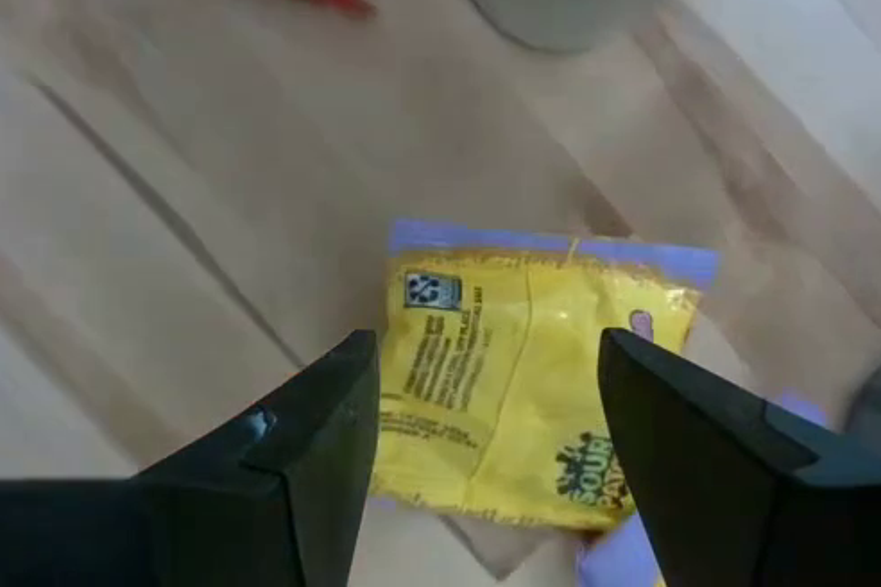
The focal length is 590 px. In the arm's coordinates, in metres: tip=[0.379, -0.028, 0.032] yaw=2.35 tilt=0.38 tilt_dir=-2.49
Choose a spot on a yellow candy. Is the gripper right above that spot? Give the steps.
Yellow candy: pixel (518, 389)
Spot straight below the gripper: (494, 346)
Error right in the picture ≈ 0.005 m
Error up in the picture ≈ -0.011 m
Picture right, in the arm's axes = (cos(yaw), sin(yaw)) = (cos(2.35), sin(2.35)) = (-0.703, 0.711)
Picture up, in the arm's axes = (-sin(yaw), cos(yaw)) = (-0.711, -0.703)
Move = error right · picture right + error up · picture up = 0.005 · (-0.703, 0.711) + (-0.011) · (-0.711, -0.703) = (0.004, 0.011) m
Goal = tip + move = (0.379, -0.028) + (0.004, 0.011) = (0.383, -0.017) m
Length of the move = √(0.004² + 0.011²) = 0.012 m
Lined up (within 0.02 m)? 0.012 < 0.02, so yes
